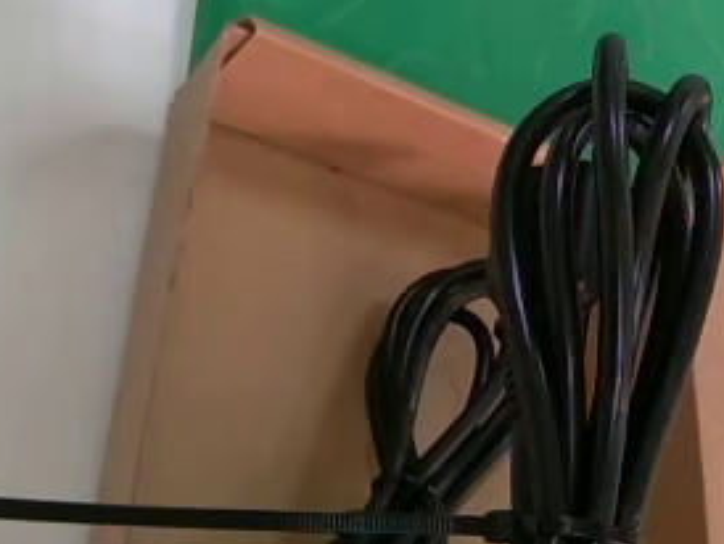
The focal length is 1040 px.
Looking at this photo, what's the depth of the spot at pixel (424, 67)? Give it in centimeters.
41.1 cm.
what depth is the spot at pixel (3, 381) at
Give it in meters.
0.296 m.
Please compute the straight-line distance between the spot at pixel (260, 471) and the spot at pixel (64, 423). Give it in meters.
0.055 m.
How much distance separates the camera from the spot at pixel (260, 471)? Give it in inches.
12.3 in.
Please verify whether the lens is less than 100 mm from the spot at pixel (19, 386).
No.
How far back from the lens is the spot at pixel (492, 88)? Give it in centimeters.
42.7 cm.
